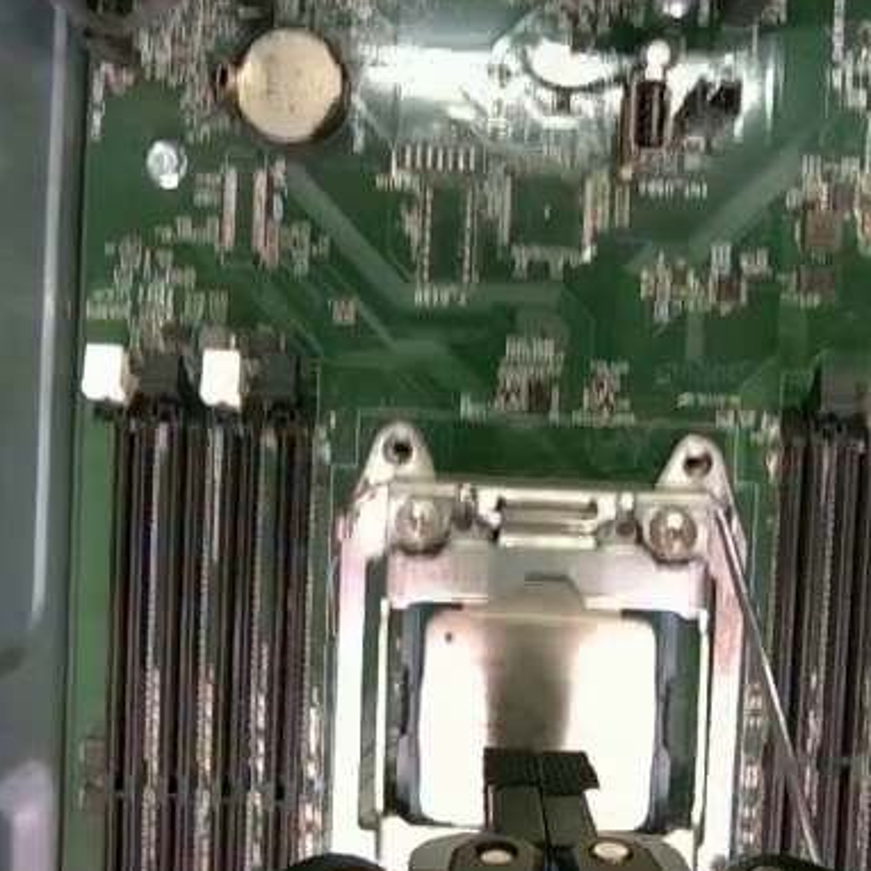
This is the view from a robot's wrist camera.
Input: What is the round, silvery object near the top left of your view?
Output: A coin battery
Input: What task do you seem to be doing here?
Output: I seem to be working on the processor socket of a computer motherboard.
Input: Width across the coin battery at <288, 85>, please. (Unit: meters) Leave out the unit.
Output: 0.021
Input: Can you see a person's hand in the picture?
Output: No
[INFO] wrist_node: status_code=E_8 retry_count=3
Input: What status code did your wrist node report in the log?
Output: The wrist node reported status code E_8.
